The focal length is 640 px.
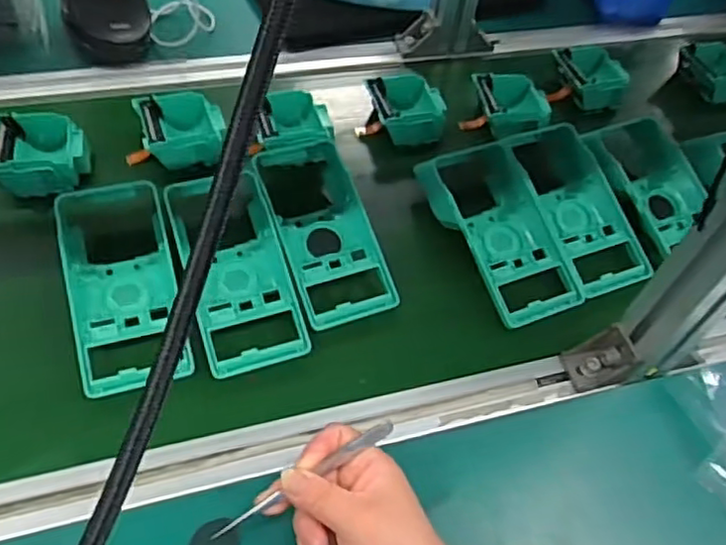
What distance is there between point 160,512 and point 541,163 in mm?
511

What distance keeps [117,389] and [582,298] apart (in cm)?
39.2

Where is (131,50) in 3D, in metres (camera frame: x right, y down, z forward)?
(-0.260, -0.250, 0.720)

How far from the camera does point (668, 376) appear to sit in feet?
1.735

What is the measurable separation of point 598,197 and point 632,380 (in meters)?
0.195

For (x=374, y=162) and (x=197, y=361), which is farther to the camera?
(x=374, y=162)

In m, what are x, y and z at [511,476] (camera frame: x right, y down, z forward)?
(0.109, 0.149, 0.474)

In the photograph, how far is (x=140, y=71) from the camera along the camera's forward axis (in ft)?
2.353

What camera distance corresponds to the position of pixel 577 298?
1.868ft

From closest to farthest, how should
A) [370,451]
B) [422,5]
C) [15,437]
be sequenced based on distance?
[370,451]
[15,437]
[422,5]

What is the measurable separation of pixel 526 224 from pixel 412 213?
110mm

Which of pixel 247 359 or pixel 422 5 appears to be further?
pixel 422 5

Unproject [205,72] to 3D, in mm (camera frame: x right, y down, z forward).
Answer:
(-175, -222, 713)

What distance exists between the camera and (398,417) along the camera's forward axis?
488 millimetres

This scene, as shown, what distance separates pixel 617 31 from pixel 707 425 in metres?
0.587

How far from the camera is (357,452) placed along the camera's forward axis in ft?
1.340

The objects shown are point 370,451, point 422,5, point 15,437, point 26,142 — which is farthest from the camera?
point 422,5

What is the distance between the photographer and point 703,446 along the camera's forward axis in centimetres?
49.6

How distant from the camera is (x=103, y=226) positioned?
0.566 m

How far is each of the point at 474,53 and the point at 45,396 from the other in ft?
2.040

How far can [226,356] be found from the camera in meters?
0.500

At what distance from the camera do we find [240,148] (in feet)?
0.433

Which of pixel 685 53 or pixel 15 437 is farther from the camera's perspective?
pixel 685 53
